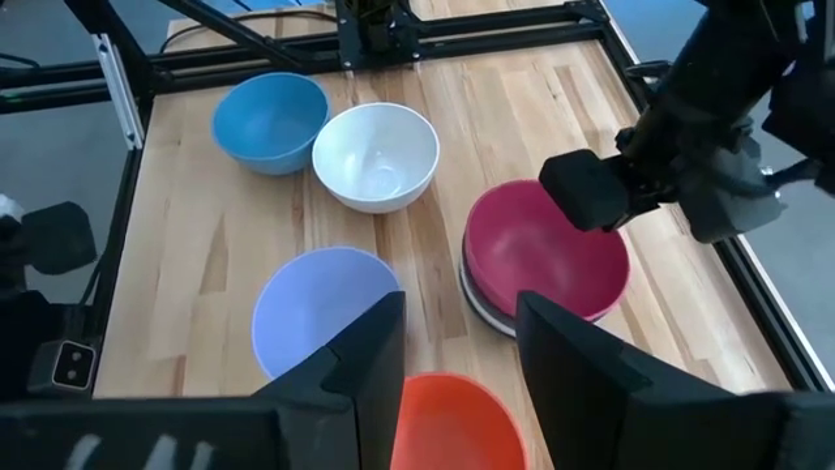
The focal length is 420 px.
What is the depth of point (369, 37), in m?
0.636
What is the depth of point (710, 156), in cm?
29.0
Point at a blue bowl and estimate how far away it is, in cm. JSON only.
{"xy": [270, 112], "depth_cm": 58.8}
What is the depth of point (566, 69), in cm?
67.1
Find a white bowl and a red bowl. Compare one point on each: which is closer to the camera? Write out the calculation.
White bowl: at (375, 148), depth ≈ 55.9 cm
Red bowl: at (529, 253), depth ≈ 44.8 cm
Comparison: 44.8 < 55.9
Closer: red bowl
